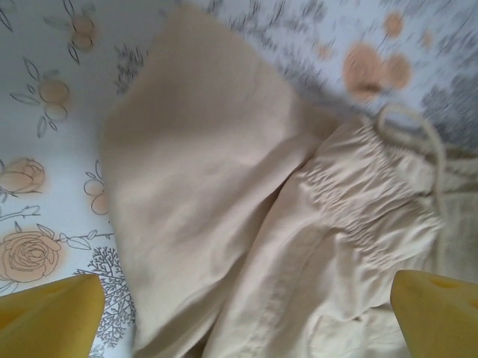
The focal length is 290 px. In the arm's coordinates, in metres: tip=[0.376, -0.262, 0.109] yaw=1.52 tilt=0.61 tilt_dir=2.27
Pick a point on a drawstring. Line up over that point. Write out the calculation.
Drawstring: pixel (390, 108)
Where the gripper would land: (191, 242)
Gap right in the image ≈ 0.179 m
Gap up in the image ≈ 0.083 m
Image right, in the arm's axes = (cos(yaw), sin(yaw)) = (cos(1.52), sin(1.52)) = (0.051, 0.999)
Image up, in the arm's axes = (-sin(yaw), cos(yaw)) = (-0.999, 0.051)
Move = gap right · image right + gap up · image up = 0.179 · (0.051, 0.999) + 0.083 · (-0.999, 0.051) = (-0.074, 0.183) m
New position = tip + move = (0.376, -0.262) + (-0.074, 0.183) = (0.302, -0.079) m
Length of the move = √((-0.074)² + 0.183²) = 0.197 m
Lined up to begin with (within 0.02 m)? 0.197 ≥ 0.02, so no
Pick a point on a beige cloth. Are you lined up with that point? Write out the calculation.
Beige cloth: pixel (287, 279)
Where the gripper would land: (191, 242)
Gap right in the image ≈ 0.052 m
Gap up in the image ≈ -0.026 m
Image right, in the arm's axes = (cos(yaw), sin(yaw)) = (cos(1.52), sin(1.52)) = (0.051, 0.999)
Image up, in the arm's axes = (-sin(yaw), cos(yaw)) = (-0.999, 0.051)
Move = gap right · image right + gap up · image up = 0.052 · (0.051, 0.999) + (-0.026) · (-0.999, 0.051) = (0.029, 0.051) m
New position = tip + move = (0.376, -0.262) + (0.029, 0.051) = (0.405, -0.211) m
Length of the move = √(0.029² + 0.051²) = 0.059 m
Lined up (within 0.02 m)? 0.059 ≥ 0.02, so no
